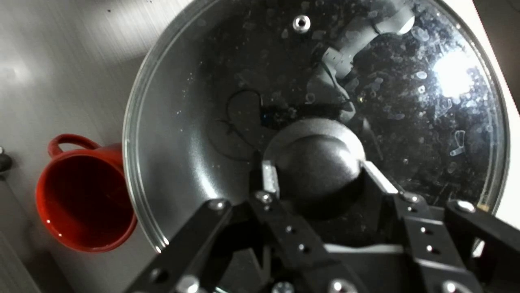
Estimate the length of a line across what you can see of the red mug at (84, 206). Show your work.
Actual size ≈ 11.8 cm
Opposite edges: (69, 134), (94, 252)
Size in the image = √((94 − 69)² + (252 − 134)²) = 121 px
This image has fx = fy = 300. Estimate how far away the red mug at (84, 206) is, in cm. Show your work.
Depth = focal length × actual size ÷ size in the image = 300 × 11.8 ÷ 121 = 29.3 cm
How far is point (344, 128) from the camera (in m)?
0.167
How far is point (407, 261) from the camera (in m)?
0.091
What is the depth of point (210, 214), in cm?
11.1
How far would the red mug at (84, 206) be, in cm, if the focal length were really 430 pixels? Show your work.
Depth = focal length × actual size ÷ size in the image = 430 × 11.8 ÷ 121 = 41.9 cm
